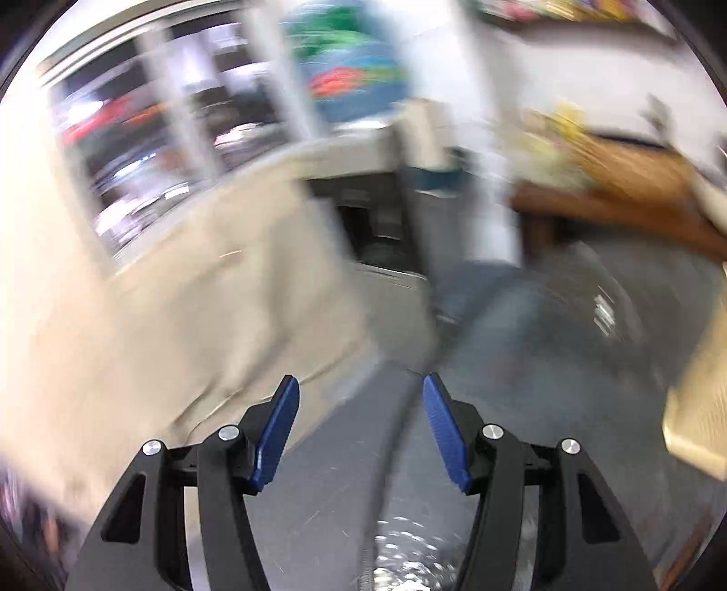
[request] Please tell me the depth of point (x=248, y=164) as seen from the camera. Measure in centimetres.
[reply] The range from the camera to point (x=248, y=164) is 74.7 centimetres.
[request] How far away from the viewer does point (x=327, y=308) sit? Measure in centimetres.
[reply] Point (x=327, y=308) is at a depth of 100.2 centimetres.
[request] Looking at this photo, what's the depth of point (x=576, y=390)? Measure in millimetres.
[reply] In this image, the depth of point (x=576, y=390) is roughly 223 millimetres.
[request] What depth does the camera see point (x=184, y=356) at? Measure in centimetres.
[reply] Point (x=184, y=356) is at a depth of 69.9 centimetres.
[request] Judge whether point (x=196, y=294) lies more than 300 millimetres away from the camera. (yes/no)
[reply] yes
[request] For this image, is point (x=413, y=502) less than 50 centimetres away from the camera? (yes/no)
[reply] yes
